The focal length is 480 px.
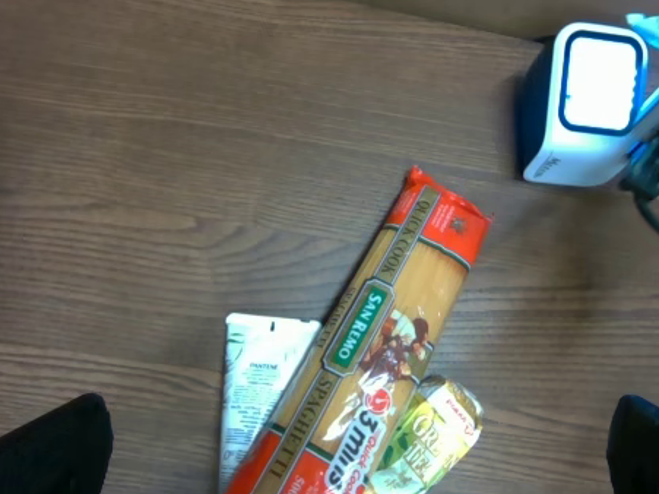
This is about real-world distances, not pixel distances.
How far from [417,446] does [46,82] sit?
437 mm

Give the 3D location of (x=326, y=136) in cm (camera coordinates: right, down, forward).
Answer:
(-0.2, -10.2, 44.4)

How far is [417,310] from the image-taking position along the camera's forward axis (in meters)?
0.358

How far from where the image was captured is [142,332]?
1.251 ft

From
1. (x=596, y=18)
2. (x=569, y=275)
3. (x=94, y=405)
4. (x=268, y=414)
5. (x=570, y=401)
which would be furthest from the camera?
(x=596, y=18)

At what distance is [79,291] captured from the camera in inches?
15.17

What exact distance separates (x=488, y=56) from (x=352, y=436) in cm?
39.8

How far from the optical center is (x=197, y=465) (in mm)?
358

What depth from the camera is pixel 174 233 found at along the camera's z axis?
0.406m

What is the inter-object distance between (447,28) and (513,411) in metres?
0.382

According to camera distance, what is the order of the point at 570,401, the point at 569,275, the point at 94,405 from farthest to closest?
the point at 569,275 > the point at 570,401 > the point at 94,405

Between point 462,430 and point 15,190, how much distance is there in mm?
404

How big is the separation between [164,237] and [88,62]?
18.3 cm

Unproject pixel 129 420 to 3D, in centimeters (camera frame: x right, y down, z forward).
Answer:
(-15.1, 13.1, 36.3)

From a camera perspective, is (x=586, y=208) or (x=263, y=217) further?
(x=586, y=208)

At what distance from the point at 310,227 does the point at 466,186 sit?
0.505ft

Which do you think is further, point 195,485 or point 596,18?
point 596,18

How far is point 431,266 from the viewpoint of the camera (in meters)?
0.373

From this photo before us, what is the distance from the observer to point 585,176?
0.432 m

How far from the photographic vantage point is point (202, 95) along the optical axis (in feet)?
1.454

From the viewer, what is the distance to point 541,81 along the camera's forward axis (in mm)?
417

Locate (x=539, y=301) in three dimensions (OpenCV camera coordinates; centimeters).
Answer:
(19.1, 5.0, 41.9)
